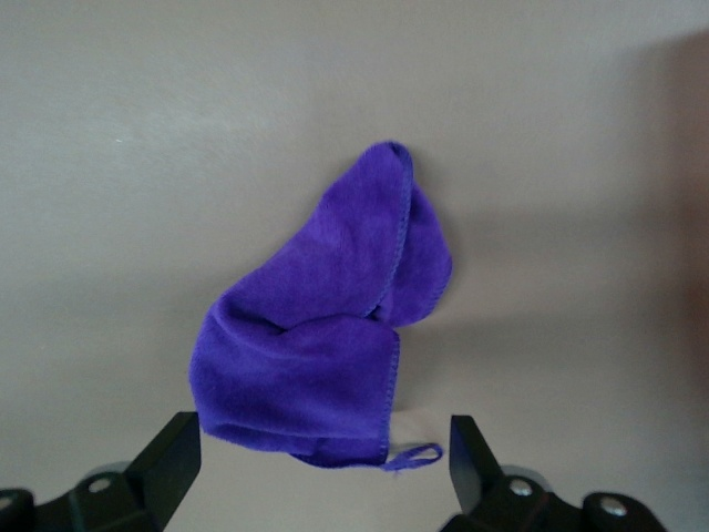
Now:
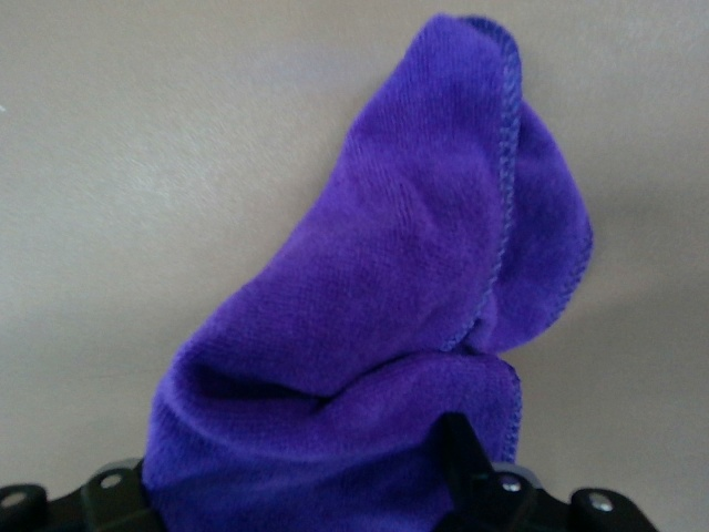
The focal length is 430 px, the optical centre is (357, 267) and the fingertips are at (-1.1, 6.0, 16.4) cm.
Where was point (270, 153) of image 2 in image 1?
[278, 196]
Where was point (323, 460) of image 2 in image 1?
[278, 358]
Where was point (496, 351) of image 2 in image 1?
[392, 326]
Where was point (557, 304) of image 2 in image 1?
[429, 304]
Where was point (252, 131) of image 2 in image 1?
[268, 182]
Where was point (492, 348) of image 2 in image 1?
[389, 324]
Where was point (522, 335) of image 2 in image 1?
[408, 319]
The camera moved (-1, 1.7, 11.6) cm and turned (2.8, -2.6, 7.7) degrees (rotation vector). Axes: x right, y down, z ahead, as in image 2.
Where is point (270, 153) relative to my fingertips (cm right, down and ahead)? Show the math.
Match in image 1: (278, 196)
Lens distortion: small
Corrected for the turn = (278, 196) rotated by (-2.8, 2.6, -7.7) degrees = (291, 228)
Parallax in y = 228 − 153 = 75 px
Pixels from centre = 228 − 267 = -39 px
Depth = (focal length × move down − pixels from centre × move ahead) / parallax = (430 × 1.7 − (-39) × 11.6) / 75 = (731 − (-452.4)) / 75 = 1183.4 / 75 = 15.8 cm
Right of the camera = (x − centre x) × depth / focal length = (270 − 357) × 15.8 / 430 = -3.2 cm
Down from the camera = (y − centre y) × depth / focal length = (153 − 267) × 15.8 / 430 = -4.2 cm
Offset = (right, down, depth) − fingertips = (-3.2, -4.2, 15.8) − (-1.1, 6.0, 16.4) = (-2.1, -10.2, -0.6) cm
Would closing now pinch that exact spot? no
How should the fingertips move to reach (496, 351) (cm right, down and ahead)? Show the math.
Match in image 1: (392, 326)
Lens distortion: small
Corrected for the turn = (392, 326) rotated by (-2.8, 2.6, -7.7) degrees = (421, 341)
Parallax in x = 421 − 496 = -75 px
Pixels from centre = 421 − 357 = 64 px
Depth = (focal length × move right − pixels from centre × move ahead) / parallax = (430 × (-1) − 64 × 11.6) / (-75) = (-430 − 742.4) / (-75) = -1172.4 / (-75) = 15.6 cm
Right of the camera = (x − centre x) × depth / focal length = (496 − 357) × 15.6 / 430 = 5.0 cm
Down from the camera = (y − centre y) × depth / focal length = (351 − 267) × 15.6 / 430 = 3.0 cm
Offset = (right, down, depth) − fingertips = (5.0, 3.0, 15.6) − (-1.1, 6.0, 16.4) = (6.1, -3.0, -0.8) cm
Would closing now pinch that exact spot? no
